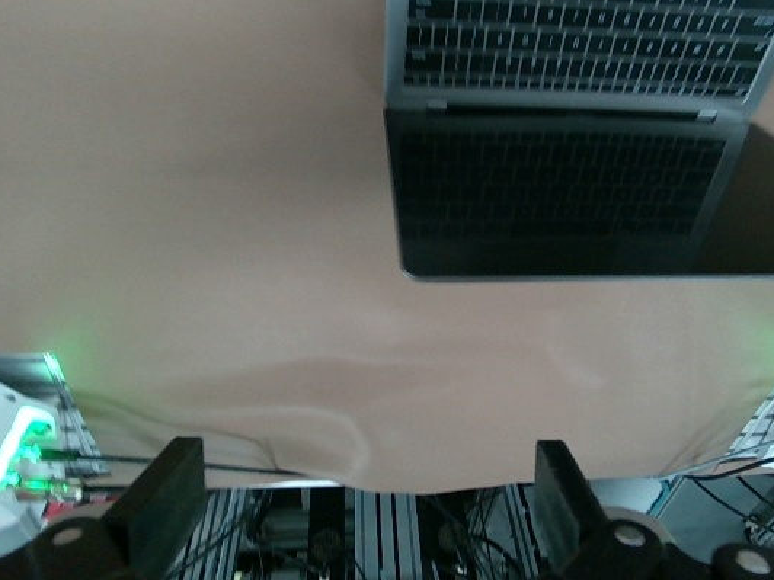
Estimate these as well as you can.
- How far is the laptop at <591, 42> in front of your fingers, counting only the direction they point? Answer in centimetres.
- Estimated 26.3 centimetres.
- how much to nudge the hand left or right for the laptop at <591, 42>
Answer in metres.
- 0.144 metres to the right, more or less.
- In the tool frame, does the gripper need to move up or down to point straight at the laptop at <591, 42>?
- Go up.
